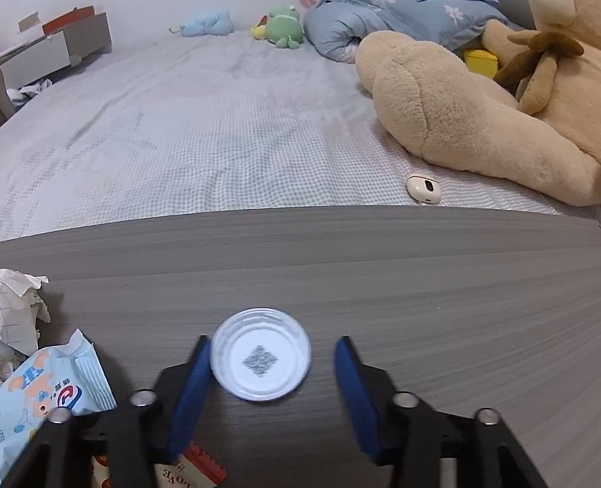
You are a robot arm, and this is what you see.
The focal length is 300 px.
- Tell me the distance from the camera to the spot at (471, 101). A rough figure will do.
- 0.33 metres.
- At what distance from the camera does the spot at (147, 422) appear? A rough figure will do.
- 0.06 metres.
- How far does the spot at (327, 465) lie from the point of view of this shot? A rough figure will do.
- 0.09 metres.
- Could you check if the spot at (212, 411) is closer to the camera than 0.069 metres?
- No.
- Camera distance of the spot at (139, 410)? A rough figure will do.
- 0.06 metres.
